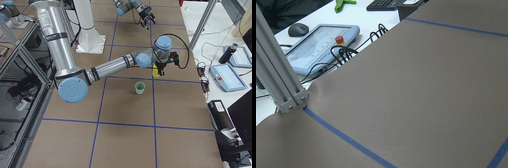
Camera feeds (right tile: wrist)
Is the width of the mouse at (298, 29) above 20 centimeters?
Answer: no
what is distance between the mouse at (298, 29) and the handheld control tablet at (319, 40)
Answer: 18.1 centimeters
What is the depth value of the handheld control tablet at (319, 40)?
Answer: 88.3 centimeters
